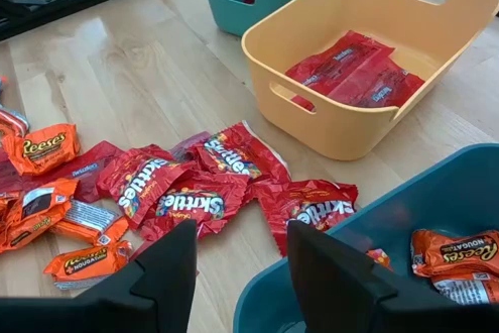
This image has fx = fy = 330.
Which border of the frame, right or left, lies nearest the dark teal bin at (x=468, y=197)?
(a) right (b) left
(a)
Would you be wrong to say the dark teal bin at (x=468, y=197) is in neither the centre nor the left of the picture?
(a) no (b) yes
(a)
